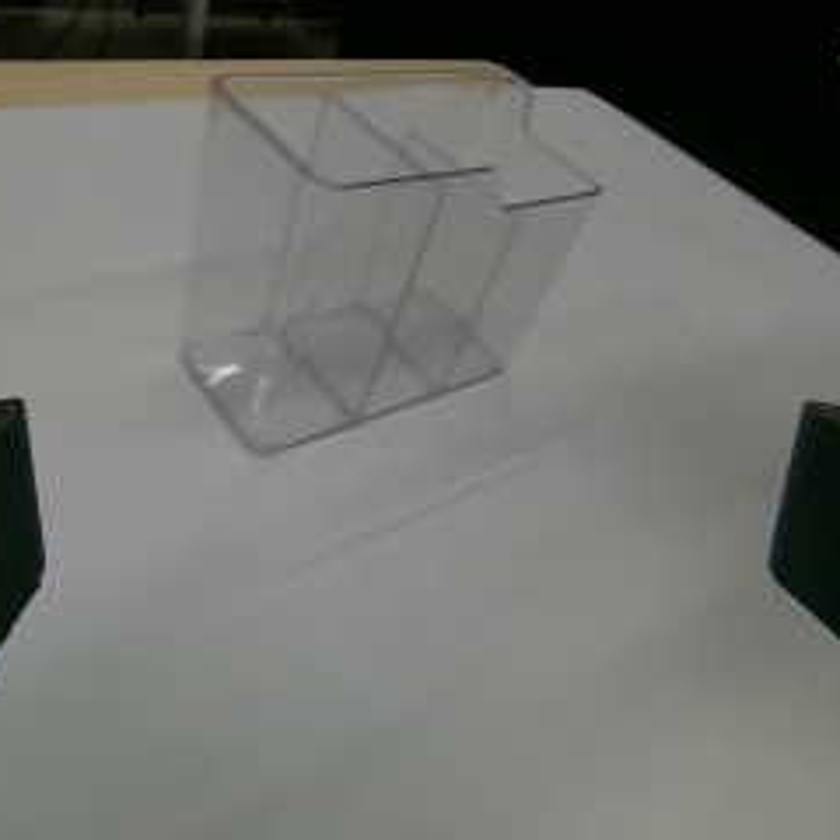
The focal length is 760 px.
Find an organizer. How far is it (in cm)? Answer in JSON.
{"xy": [397, 211], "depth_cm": 20.4}
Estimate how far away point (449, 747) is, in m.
0.20
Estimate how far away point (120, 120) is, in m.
0.39
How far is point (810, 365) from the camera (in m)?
0.39
